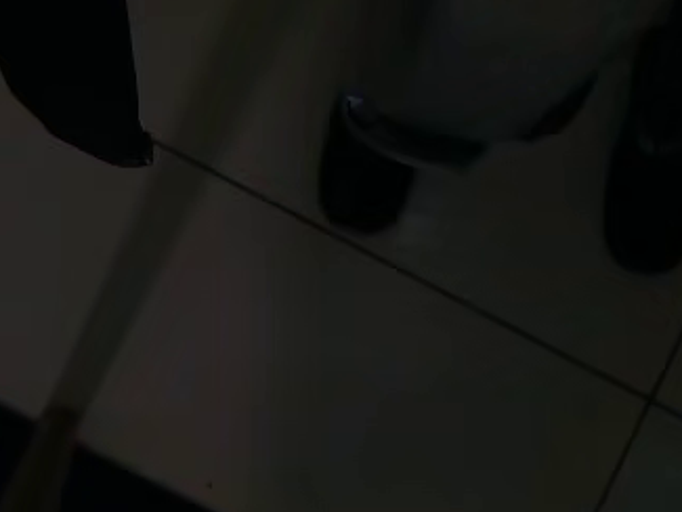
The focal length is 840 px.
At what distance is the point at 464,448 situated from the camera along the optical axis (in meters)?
0.647

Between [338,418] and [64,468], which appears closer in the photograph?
[64,468]

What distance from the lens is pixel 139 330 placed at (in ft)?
2.109

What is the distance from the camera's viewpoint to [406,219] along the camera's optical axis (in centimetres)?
65.1

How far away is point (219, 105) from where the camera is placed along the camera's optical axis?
0.647m

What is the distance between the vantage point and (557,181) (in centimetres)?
65.5

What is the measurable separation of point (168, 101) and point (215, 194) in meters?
0.080

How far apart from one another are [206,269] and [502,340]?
234 mm

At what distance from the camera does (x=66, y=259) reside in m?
0.644

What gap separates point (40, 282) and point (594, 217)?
0.432m

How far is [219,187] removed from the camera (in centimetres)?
64.7

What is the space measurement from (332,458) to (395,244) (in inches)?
6.75

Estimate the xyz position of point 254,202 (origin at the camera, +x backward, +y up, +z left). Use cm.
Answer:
(-64.8, 4.1, 6.7)

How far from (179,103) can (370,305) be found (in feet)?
0.703

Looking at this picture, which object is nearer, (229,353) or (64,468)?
(64,468)

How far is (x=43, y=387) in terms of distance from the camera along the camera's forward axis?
0.639 metres

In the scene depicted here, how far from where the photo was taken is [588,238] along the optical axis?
0.654 meters

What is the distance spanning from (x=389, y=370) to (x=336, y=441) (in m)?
0.068

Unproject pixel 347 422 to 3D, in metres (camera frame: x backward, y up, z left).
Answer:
(-0.646, -0.128, -0.005)

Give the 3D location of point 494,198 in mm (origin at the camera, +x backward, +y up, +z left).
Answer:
(-653, 44, -119)
